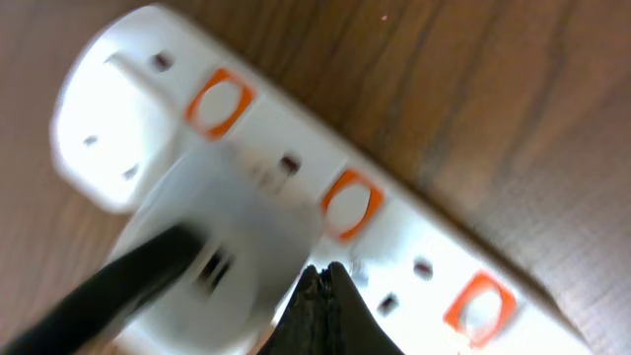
How far away from the viewer does pixel (x=536, y=323) sit, in cm? Answer in JSON.
=> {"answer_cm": 10.3}
For this image, is pixel (x=616, y=194) less than 4.9 cm away from the camera? Answer in JSON.
=> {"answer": false}
For this image, determine the depth of pixel (x=468, y=52). (Unit: cm) Answer in JSON.
=> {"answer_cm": 10.7}
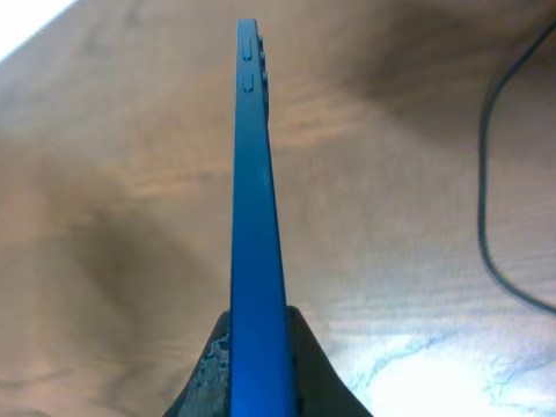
How far away from the viewer does pixel (x=195, y=104) sit, in cm? Answer in JSON.
=> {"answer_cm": 41.2}
For this image, is pixel (x=361, y=285) less than 80 cm away from the camera? Answer in JSON.
=> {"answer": true}
For this image, determine the depth of pixel (x=334, y=145). (Unit: cm) Answer in JSON.
=> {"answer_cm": 34.0}
